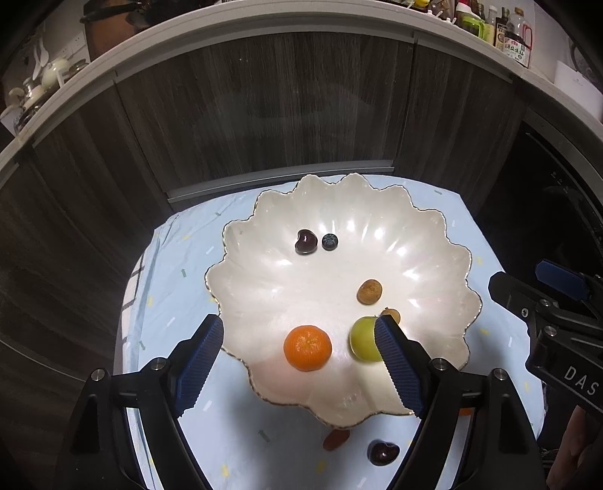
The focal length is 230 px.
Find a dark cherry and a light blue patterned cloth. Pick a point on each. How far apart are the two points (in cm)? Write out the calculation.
Dark cherry: pixel (306, 244), depth ~ 28.7 cm
Light blue patterned cloth: pixel (248, 443), depth ~ 17.5 cm
Offset across the image ~ 21.4 cm
Depth offset = 28.7 - 17.5 = 11.2 cm
Total distance = sqrt(offset across the image**2 + depth offset**2) = sqrt(21.4**2 + 11.2**2) = 24.2 cm
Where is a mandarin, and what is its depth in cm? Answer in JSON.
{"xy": [306, 346], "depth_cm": 20.1}
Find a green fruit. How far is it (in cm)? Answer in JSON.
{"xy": [363, 344], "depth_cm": 19.5}
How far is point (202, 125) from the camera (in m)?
0.386
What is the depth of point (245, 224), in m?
0.267
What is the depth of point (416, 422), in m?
0.177
